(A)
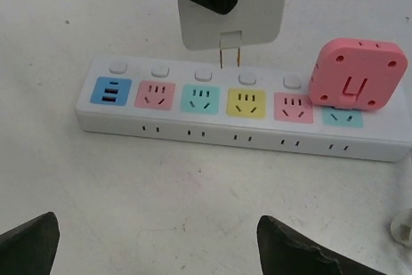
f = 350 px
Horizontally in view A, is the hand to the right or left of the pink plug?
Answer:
Left
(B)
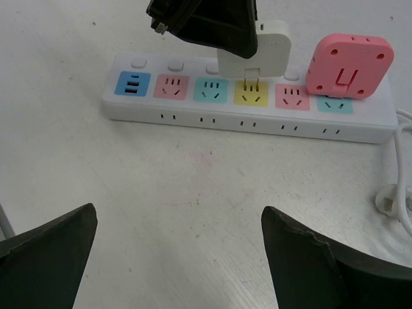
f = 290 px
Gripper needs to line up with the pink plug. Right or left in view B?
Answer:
Right
